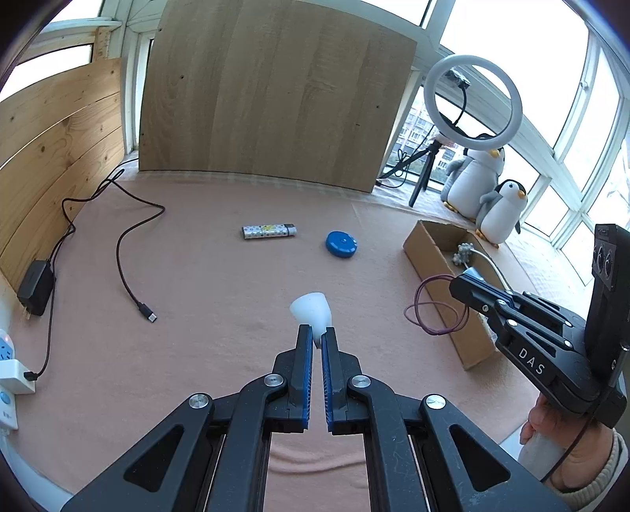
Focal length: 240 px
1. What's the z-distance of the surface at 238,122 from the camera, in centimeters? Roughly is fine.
41 cm.
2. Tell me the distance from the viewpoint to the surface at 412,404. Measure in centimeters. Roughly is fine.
6 cm.
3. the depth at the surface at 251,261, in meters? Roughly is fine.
0.32 m.
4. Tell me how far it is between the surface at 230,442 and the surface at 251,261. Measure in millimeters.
290 mm.
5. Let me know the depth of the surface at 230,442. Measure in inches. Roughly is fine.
2 in.
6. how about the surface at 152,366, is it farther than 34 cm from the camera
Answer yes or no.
No.
